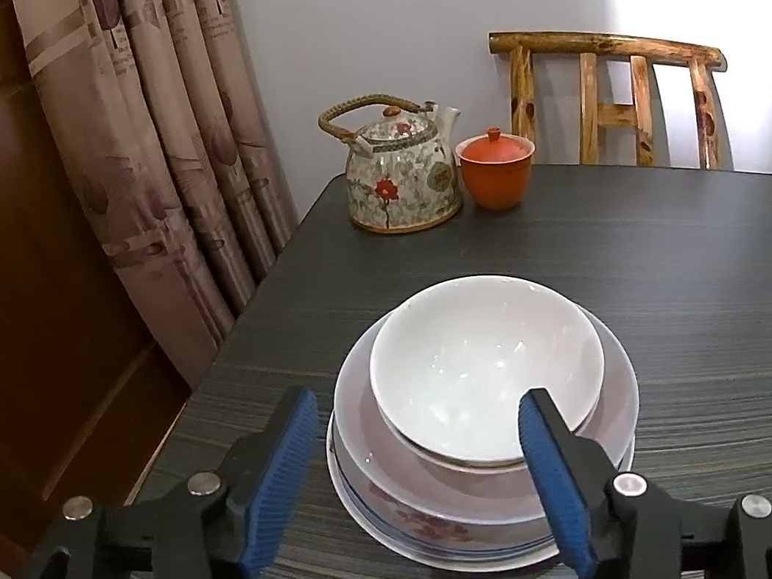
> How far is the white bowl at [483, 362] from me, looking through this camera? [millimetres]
Roughly 217 millimetres.
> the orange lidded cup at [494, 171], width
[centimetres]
8.0 centimetres
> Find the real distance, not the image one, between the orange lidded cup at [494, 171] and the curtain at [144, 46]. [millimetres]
Looks like 591 millimetres.
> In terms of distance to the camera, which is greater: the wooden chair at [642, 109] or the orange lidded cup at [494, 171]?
I think the wooden chair.
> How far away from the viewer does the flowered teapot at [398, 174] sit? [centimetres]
Estimated at 45.7 centimetres.
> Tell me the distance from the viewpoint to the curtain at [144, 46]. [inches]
About 22.2 inches from the camera.
